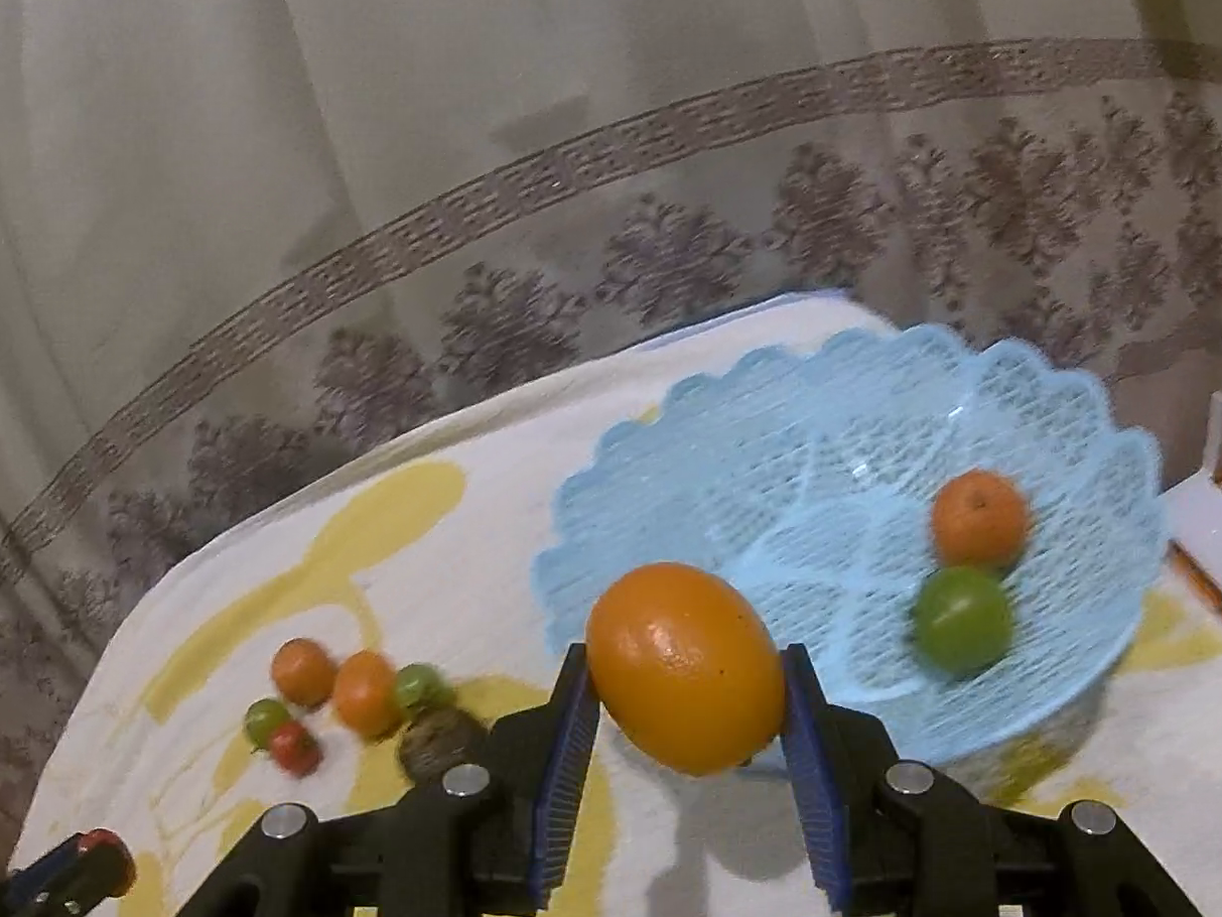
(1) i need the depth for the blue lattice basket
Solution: 28.5 centimeters
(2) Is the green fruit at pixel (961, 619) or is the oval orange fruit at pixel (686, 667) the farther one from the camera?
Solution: the green fruit
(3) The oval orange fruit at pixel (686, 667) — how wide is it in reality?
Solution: 3.3 centimeters
